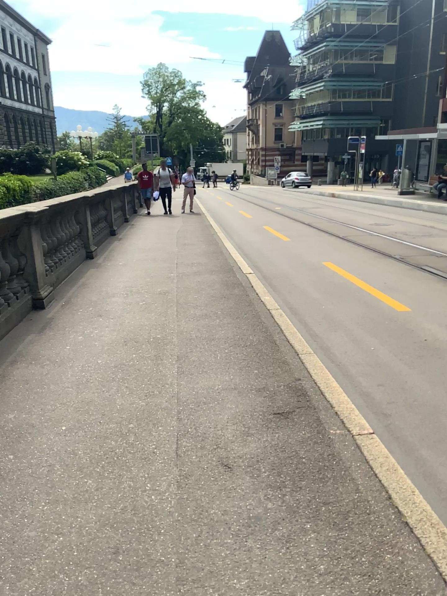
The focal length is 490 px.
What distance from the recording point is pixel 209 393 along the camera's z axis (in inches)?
131

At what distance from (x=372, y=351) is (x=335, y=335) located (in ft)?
1.50

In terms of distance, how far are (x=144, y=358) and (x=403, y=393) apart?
195 centimetres

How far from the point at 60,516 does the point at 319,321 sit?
337 centimetres

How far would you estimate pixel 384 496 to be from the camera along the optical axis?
2.30 metres

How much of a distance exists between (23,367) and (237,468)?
6.52 ft

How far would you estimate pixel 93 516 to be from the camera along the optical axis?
84.3 inches

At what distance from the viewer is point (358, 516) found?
215 centimetres

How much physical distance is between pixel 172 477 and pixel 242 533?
1.66 feet

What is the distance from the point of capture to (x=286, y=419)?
3.00 metres

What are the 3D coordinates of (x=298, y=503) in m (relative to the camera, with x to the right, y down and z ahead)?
(0.34, 0.96, 2.24)

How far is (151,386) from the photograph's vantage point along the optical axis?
3.42 m

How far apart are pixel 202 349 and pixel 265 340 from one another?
0.60 meters

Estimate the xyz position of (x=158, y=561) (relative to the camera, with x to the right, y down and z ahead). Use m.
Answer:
(-0.25, 1.04, 1.91)

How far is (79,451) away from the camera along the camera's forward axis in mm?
2631

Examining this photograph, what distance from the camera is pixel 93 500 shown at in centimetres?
225

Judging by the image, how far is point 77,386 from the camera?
339cm

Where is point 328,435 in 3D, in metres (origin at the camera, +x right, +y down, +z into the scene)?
(0.60, 0.82, 2.81)
